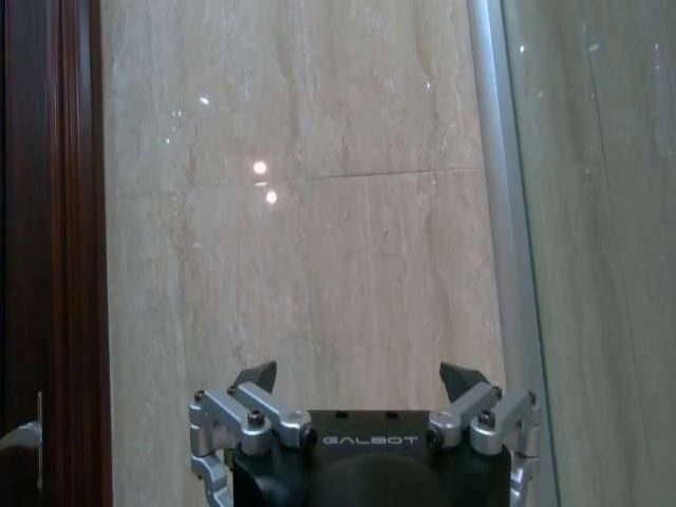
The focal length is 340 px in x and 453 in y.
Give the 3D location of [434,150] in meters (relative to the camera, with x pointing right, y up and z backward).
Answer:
(0.130, 0.107, -0.465)

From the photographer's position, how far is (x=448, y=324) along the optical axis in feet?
1.453

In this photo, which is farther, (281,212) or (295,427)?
(281,212)

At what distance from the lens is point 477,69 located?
18.83 inches

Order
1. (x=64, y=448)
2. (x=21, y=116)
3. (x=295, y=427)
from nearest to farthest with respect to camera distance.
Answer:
(x=295, y=427) < (x=64, y=448) < (x=21, y=116)

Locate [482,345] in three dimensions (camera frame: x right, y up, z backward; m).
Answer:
(0.187, -0.088, -0.445)

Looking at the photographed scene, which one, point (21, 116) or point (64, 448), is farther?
point (21, 116)

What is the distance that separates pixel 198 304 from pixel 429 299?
287 mm

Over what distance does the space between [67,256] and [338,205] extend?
314mm

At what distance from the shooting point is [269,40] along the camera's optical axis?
452mm

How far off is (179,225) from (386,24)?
33.9 centimetres

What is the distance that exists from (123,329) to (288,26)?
0.350 m

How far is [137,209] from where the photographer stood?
41.4cm

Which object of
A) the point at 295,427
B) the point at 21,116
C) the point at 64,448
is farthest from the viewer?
the point at 21,116

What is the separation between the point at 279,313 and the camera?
420mm

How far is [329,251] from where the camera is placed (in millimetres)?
434

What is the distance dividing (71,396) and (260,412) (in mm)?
357

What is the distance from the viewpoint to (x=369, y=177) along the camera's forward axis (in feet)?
1.475

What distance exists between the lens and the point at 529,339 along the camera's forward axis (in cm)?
40.8

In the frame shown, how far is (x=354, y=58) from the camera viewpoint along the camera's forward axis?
1.520ft

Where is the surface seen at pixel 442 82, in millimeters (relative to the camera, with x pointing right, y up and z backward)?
(144, 179, -476)

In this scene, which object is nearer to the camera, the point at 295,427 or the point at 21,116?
the point at 295,427

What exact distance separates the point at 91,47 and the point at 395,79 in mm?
374
